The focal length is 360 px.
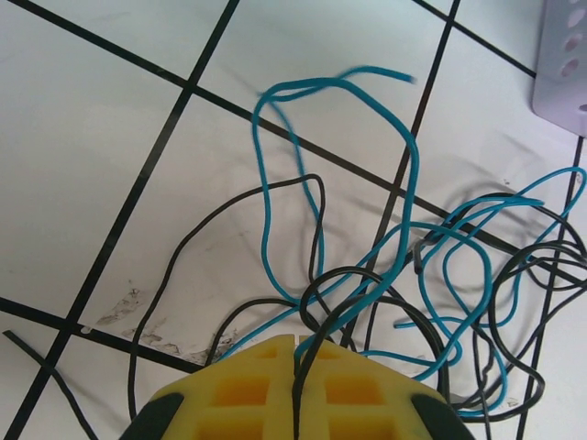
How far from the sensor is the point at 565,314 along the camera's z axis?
0.608 feet

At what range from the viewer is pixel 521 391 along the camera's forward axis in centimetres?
17.2

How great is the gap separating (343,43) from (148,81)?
0.090m

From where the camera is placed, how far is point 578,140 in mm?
203

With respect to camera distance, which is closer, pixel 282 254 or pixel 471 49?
pixel 282 254

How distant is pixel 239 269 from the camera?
0.143 m

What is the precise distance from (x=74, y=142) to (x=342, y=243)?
111mm

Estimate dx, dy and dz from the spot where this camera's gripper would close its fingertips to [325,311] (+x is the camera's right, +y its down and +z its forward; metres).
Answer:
(0.012, 0.002, 0.055)

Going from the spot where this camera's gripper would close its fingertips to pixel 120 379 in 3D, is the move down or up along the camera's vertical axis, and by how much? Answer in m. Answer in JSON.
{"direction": "down", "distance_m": 0.021}

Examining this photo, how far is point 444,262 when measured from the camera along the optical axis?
168 mm

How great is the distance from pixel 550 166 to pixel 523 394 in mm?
119

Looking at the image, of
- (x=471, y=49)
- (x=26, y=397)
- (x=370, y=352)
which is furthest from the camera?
(x=471, y=49)

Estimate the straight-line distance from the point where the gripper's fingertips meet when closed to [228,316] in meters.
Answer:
0.052

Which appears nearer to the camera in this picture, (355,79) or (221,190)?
(221,190)

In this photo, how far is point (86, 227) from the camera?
0.129 metres

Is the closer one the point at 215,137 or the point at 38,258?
the point at 38,258

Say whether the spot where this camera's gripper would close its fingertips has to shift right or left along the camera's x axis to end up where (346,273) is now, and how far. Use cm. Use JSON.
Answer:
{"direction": "right", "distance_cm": 2.2}

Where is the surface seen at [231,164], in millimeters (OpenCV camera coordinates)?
(-24, -23, 147)

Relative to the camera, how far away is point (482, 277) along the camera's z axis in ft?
0.570

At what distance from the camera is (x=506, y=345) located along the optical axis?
173 millimetres

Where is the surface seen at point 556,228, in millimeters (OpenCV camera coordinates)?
(141, 4, 191)

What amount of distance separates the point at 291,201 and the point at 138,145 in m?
0.063

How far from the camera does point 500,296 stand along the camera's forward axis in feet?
0.575

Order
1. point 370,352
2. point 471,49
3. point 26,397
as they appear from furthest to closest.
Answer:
point 471,49
point 370,352
point 26,397

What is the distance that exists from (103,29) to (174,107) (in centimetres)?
4.0

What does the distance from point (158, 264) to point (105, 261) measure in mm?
18

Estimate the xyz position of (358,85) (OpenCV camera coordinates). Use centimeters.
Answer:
(3.1, -6.3, 16.8)
